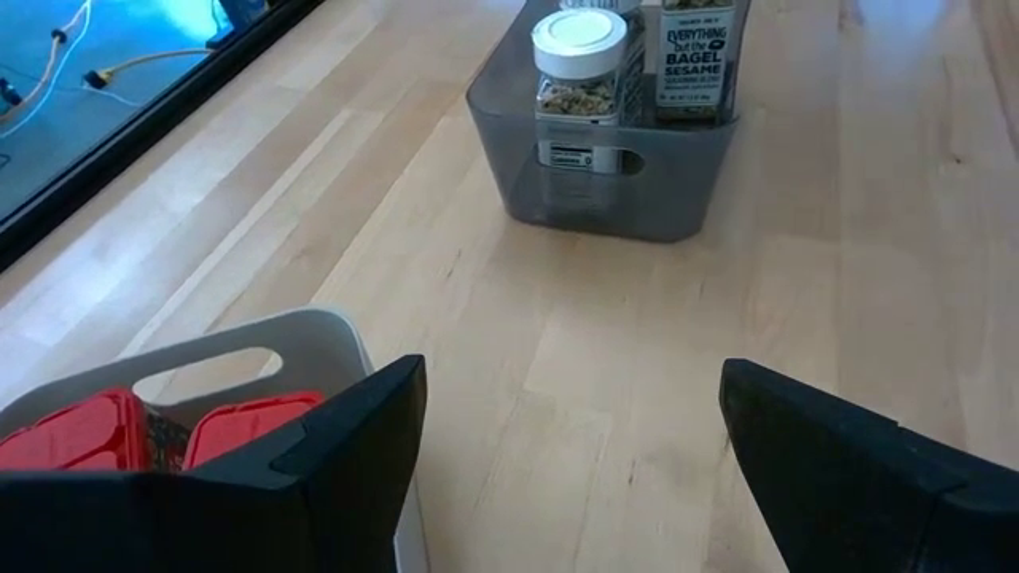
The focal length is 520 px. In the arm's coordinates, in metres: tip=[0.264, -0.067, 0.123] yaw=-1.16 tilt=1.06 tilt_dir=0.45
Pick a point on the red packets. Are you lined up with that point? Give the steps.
Red packets: at (96, 433)
Going straight down, the gripper lands at: (568, 548)
Gap right in the picture ~ -0.150 m
Gap up in the picture ~ 0.016 m
Picture right, in the arm's axes = (cos(yaw), sin(yaw)) = (cos(-1.16), sin(-1.16)) = (0.399, -0.917)
Picture up, in the arm's axes = (-sin(yaw), cos(yaw)) = (0.917, 0.399)
Move = gap right * picture right + gap up * picture up = -0.150 * (0.399, -0.917) + 0.016 * (0.917, 0.399) = (-0.045, 0.144) m
New position = tip + move = (0.264, -0.067) + (-0.045, 0.144) = (0.219, 0.077) m
Length of the move = sqrt((-0.045)**2 + 0.144**2) = 0.151 m
Lined up (within 0.02 m)? 0.151 >= 0.02, so no
